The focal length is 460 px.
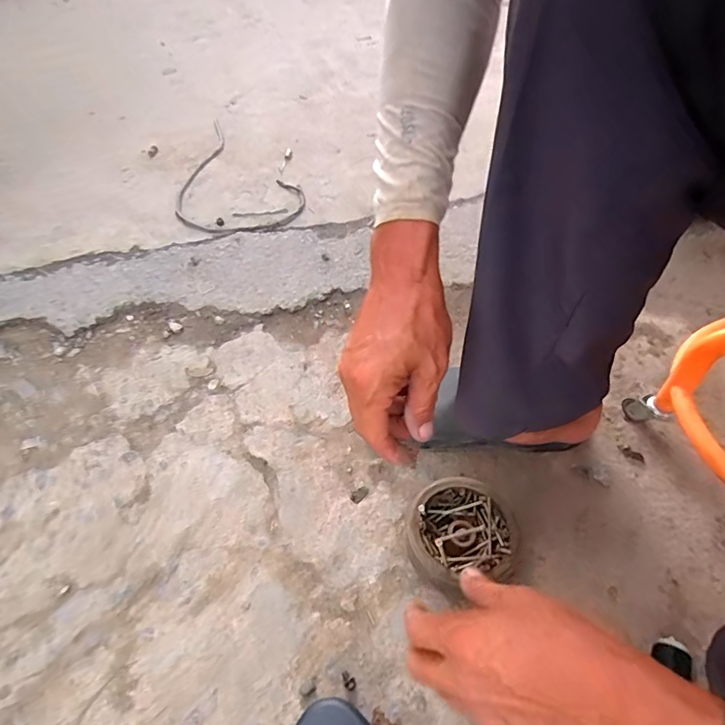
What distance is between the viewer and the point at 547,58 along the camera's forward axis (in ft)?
0.772

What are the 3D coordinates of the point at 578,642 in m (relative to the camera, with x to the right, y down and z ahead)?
(0.121, 0.157, 0.259)

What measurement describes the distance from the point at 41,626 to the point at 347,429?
0.365 m

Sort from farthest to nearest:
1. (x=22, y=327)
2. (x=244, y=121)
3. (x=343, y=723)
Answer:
(x=244, y=121)
(x=22, y=327)
(x=343, y=723)

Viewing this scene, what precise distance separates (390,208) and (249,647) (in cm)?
40.1

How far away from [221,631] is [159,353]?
41.5cm

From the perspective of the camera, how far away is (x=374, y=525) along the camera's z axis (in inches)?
19.72

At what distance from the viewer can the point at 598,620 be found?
1.420 ft

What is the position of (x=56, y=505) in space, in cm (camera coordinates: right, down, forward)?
(-35.1, 16.5, 52.9)

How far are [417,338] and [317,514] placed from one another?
281 mm

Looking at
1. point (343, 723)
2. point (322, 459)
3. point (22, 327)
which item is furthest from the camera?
point (22, 327)

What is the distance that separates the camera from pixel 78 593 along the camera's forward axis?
18.25 inches

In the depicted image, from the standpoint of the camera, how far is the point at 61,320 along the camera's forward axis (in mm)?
747

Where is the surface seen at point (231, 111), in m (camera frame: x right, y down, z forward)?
(-0.397, -0.762, 1.394)

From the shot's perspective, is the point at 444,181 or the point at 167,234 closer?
the point at 444,181

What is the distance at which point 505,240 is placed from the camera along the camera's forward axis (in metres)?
0.318

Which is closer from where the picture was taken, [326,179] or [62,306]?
[62,306]

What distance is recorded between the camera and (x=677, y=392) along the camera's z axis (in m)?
0.489

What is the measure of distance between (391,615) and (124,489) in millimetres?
339

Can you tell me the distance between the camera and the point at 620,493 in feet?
1.687

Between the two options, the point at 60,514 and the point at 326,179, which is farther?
the point at 326,179

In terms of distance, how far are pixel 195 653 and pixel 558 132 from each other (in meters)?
0.499

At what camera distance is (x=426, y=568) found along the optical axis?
42.6 centimetres
